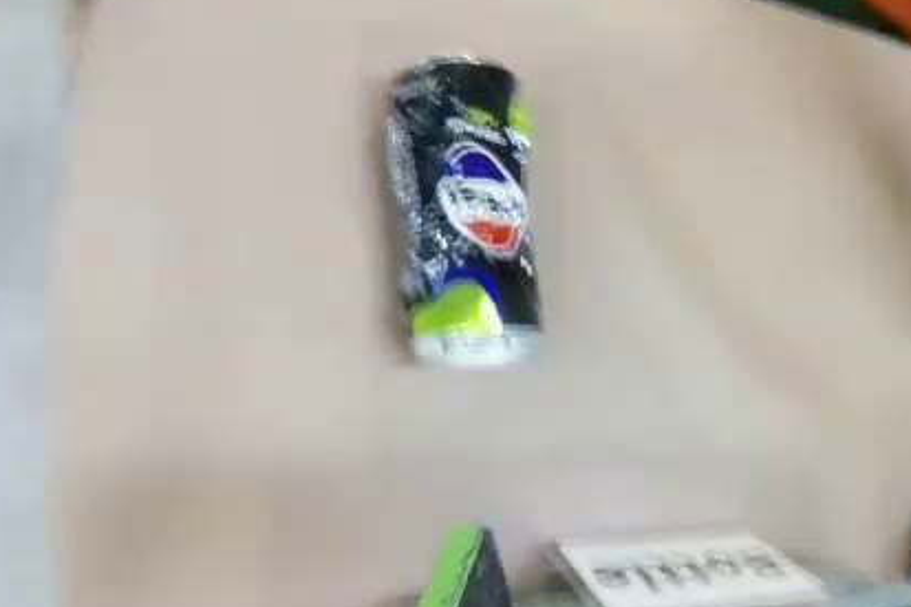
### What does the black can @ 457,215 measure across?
0.061 meters

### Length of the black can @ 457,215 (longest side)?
0.134 meters

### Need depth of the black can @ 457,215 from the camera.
0.327 meters

